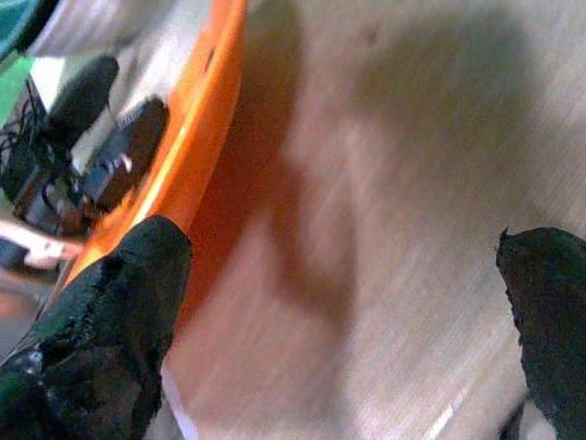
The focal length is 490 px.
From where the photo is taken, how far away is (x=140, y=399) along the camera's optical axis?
74mm

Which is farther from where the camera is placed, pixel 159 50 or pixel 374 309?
pixel 159 50

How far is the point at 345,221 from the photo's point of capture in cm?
14.9

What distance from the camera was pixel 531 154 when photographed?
0.111 meters

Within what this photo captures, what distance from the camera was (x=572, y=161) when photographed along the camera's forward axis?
103 mm

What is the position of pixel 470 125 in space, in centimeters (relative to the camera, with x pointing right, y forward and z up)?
(4.7, 12.5, 2.5)

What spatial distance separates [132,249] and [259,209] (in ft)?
0.328

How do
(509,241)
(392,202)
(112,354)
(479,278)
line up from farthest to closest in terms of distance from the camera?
(392,202), (479,278), (509,241), (112,354)

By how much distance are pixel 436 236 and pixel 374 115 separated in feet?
0.154

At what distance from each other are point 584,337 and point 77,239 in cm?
21.7

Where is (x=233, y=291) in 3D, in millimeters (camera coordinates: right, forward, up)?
(-22, 180, -26)

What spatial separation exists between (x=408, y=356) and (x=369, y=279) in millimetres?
24

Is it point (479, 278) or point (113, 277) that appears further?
point (479, 278)

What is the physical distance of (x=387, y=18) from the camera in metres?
0.157

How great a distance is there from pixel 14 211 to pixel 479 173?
0.191 m

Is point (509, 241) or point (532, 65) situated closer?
point (509, 241)

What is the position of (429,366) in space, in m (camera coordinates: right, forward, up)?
(0.033, 0.117, -0.035)

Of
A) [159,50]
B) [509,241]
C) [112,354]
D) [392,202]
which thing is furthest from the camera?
[159,50]

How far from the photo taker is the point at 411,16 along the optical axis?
15.0 centimetres

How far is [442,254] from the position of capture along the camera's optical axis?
122mm

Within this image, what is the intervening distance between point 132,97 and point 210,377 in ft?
0.664

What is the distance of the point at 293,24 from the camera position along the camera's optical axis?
7.76 inches

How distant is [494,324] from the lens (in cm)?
10.9
